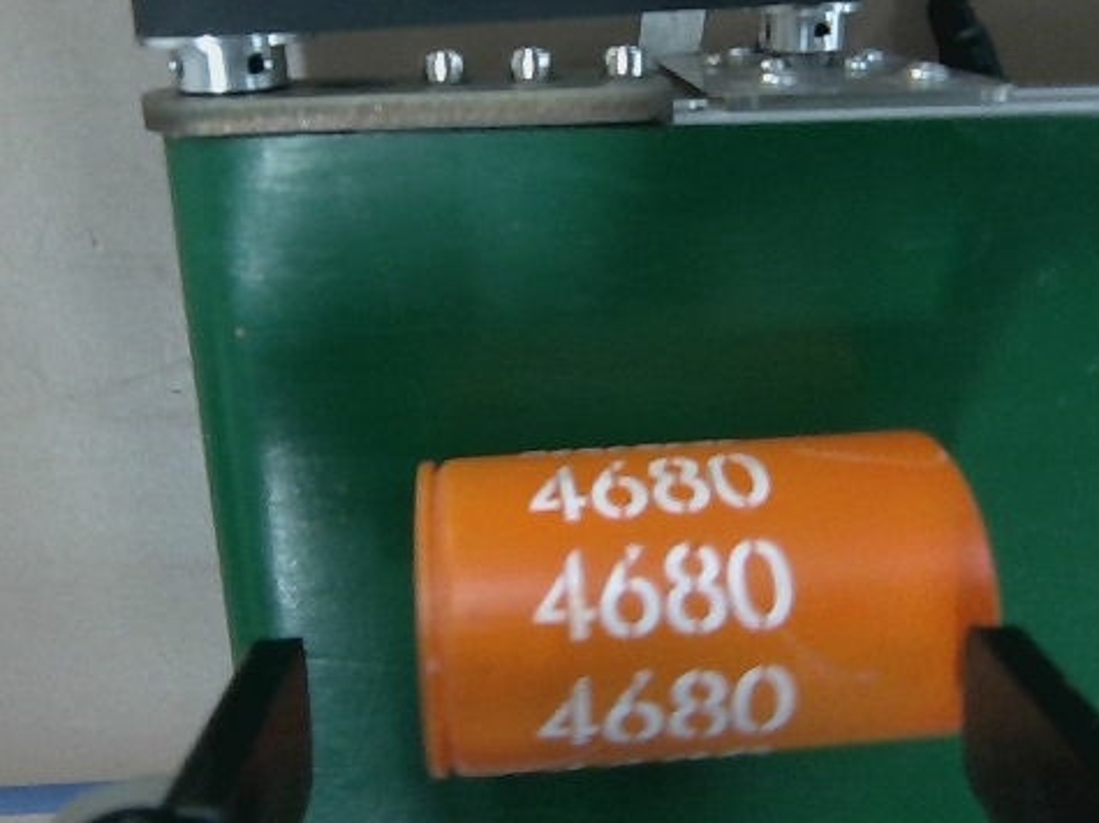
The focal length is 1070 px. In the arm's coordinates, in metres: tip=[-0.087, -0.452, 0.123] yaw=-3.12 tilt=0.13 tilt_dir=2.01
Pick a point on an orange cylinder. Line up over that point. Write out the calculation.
Orange cylinder: at (776, 592)
Spot straight below the gripper: (626, 656)
Offset right in the image ≈ 0.021 m
Offset up in the image ≈ 0.012 m
Image right, in the arm's axes = (cos(yaw), sin(yaw)) = (cos(-3.12), sin(-3.12)) = (-1.000, -0.022)
Image up, in the arm's axes = (-sin(yaw), cos(yaw)) = (0.022, -1.000)
Move = offset right · image right + offset up · image up = 0.021 · (-1.000, -0.022) + 0.012 · (0.022, -1.000) = (-0.021, -0.012) m
Target = tip + move = (-0.087, -0.452) + (-0.021, -0.012) = (-0.108, -0.464) m
Length of the move = √((-0.021)² + (-0.012)²) = 0.024 m
Lined up to begin with (within 0.02 m)? 0.024 ≥ 0.02, so no
